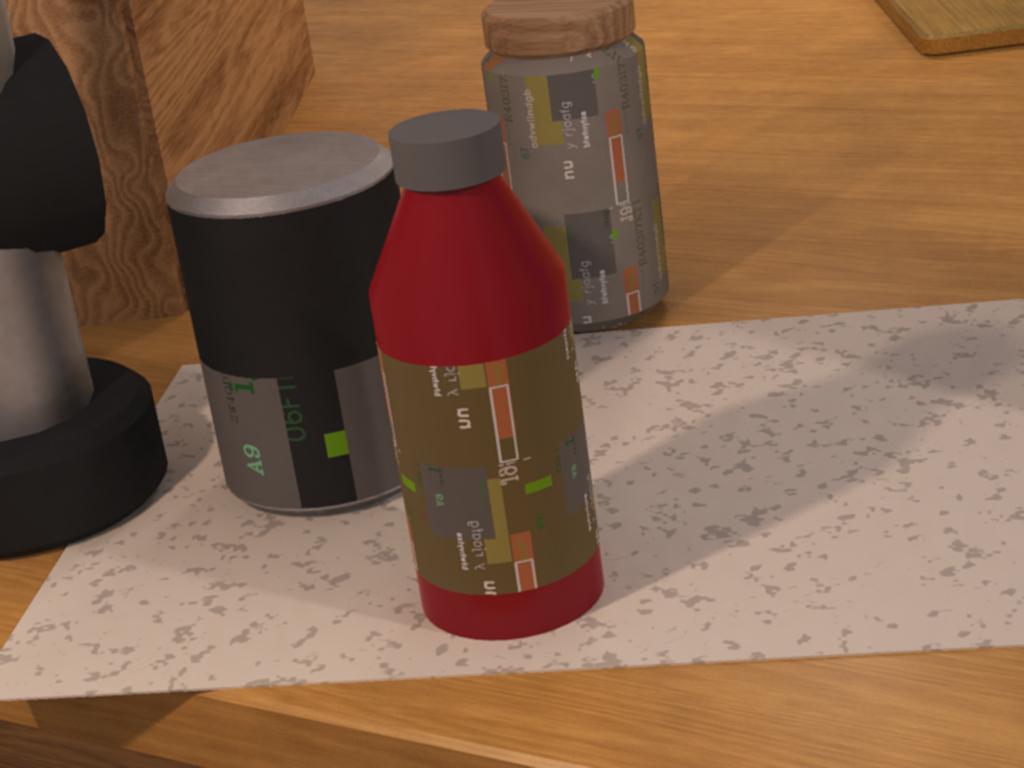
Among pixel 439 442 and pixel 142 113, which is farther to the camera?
pixel 142 113

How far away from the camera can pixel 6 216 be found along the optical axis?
59.5 centimetres

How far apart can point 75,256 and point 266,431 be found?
0.758 ft

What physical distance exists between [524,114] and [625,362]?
98 mm

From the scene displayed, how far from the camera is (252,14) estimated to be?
1.003 meters

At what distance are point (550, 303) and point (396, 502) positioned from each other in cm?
13.9

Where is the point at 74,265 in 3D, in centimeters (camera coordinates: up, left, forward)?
(5.0, 18.4, 80.6)

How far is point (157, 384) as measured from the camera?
74.7 cm

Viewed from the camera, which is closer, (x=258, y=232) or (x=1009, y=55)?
(x=258, y=232)

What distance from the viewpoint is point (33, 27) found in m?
0.765

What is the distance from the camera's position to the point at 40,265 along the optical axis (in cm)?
61.7

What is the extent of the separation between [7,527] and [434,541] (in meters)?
0.164

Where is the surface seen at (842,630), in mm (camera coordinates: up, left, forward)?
(-67, -90, 521)

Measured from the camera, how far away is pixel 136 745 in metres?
0.562

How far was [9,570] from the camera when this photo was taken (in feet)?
2.031

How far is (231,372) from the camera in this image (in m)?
0.607

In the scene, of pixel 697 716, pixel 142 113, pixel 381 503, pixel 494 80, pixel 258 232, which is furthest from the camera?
pixel 142 113
